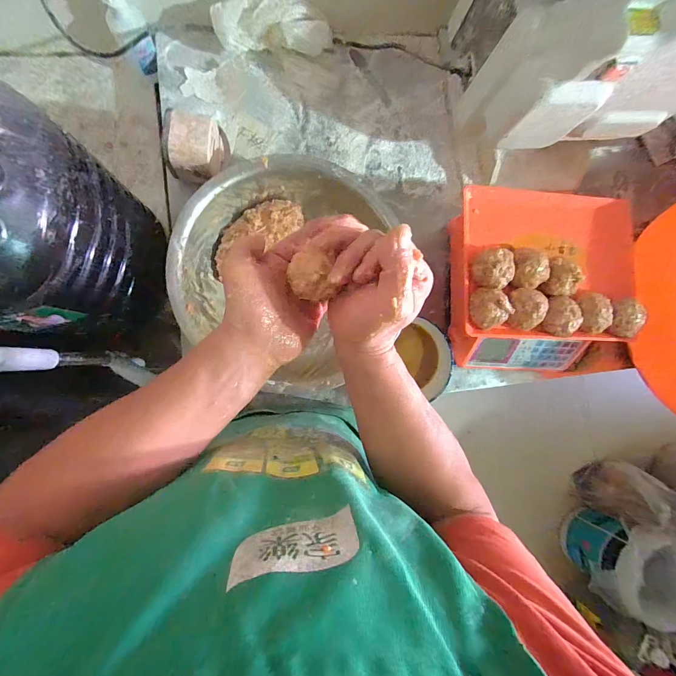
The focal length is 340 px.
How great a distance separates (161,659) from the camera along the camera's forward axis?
13.2cm

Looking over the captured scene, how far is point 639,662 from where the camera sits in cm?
134.4

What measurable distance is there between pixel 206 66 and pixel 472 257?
1.903ft

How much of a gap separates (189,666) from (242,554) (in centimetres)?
5.5

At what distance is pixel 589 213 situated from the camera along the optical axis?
561 millimetres

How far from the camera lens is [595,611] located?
4.799ft

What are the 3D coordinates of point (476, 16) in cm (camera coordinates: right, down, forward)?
(21.6, -50.0, 52.5)

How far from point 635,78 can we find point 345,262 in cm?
51.6

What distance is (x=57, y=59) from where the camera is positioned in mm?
623

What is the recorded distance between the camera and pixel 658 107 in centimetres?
50.9

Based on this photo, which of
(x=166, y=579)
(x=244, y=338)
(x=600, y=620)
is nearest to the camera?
(x=166, y=579)

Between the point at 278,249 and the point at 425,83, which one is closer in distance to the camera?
the point at 278,249

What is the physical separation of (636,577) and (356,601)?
1684 mm

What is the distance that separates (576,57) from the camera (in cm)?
42.0

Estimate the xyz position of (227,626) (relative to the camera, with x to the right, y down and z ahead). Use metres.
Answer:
(-0.047, 0.123, 0.145)

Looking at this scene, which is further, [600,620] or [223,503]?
[600,620]

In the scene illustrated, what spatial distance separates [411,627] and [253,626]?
0.240 feet

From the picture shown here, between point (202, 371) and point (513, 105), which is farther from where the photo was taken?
point (513, 105)

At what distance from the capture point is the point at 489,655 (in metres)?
0.161

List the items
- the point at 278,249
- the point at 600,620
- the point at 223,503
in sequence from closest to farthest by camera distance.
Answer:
the point at 223,503 → the point at 278,249 → the point at 600,620

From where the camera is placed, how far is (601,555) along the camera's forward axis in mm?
1365

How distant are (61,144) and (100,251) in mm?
114

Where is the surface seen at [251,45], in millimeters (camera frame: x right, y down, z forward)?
(-148, -503, 580)
